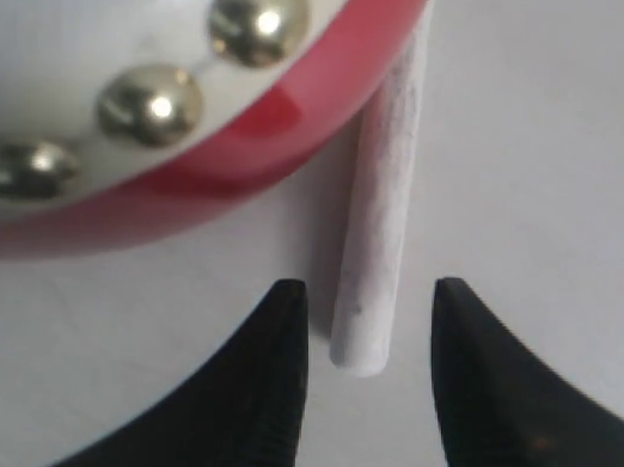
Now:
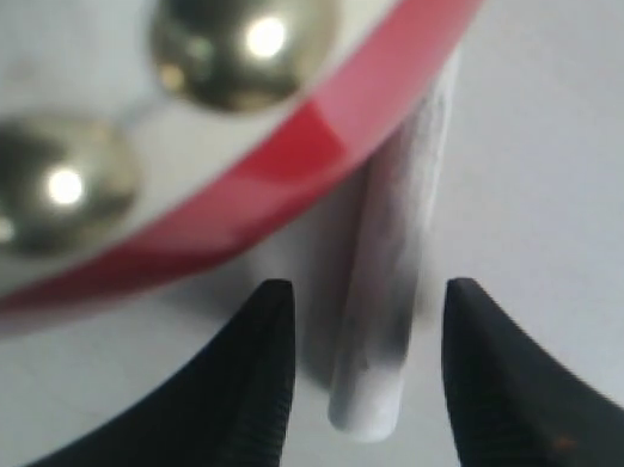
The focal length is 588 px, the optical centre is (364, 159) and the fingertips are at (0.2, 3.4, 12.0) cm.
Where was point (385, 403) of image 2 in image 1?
[377, 340]
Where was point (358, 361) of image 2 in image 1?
[353, 306]
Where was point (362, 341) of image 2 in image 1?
[356, 290]
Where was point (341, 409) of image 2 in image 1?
[340, 347]
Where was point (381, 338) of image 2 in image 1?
[373, 288]
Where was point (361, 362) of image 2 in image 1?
[356, 307]
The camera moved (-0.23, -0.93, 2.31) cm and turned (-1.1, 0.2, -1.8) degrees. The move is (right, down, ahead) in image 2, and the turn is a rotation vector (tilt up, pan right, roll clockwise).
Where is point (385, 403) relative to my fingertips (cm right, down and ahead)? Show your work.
In image 1: (377, 340)
Lens distortion: small
With the camera's turn undone = (377, 340) rotated by (1.1, -0.2, 1.8) degrees = (369, 328)
Shift in y = 328 - 403 = -75 px
Pixels from centre = 328 - 159 = 169 px
Depth = (focal length * move down - pixels from centre * move ahead) / shift = (588 * (-0.93) - 169 * 2.31) / (-75) = (-546.84 - 390.39) / (-75) = -937.23 / (-75) = 12.5 cm
Right of the camera = (x - centre x) * depth / focal length = (385 - 364) * 12.5 / 588 = 0.4 cm
Down from the camera = (y - centre y) * depth / focal length = (403 - 159) * 12.5 / 588 = 5.2 cm
From the fingertips = (right, down, depth) - fingertips = (0.4, 5.2, 12.5) - (0.2, 3.4, 12.0) = (0.2, 1.8, 0.5) cm
Would closing now pinch that exact spot? no
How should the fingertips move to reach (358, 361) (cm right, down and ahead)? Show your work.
In image 1: (353, 306)
Lens distortion: small
With the camera's turn undone = (353, 306) rotated by (1.1, -0.2, 1.8) degrees = (347, 294)
Shift in y = 294 - 361 = -67 px
Pixels from centre = 294 - 159 = 135 px
Depth = (focal length * move down - pixels from centre * move ahead) / shift = (588 * (-0.93) - 135 * 2.31) / (-67) = (-546.84 - 311.85) / (-67) = -858.69 / (-67) = 12.8 cm
Right of the camera = (x - centre x) * depth / focal length = (358 - 364) * 12.8 / 588 = -0.1 cm
Down from the camera = (y - centre y) * depth / focal length = (361 - 159) * 12.8 / 588 = 4.4 cm
From the fingertips = (right, down, depth) - fingertips = (-0.1, 4.4, 12.8) - (0.2, 3.4, 12.0) = (-0.3, 1.0, 0.8) cm
Would closing now pinch that exact spot? maybe
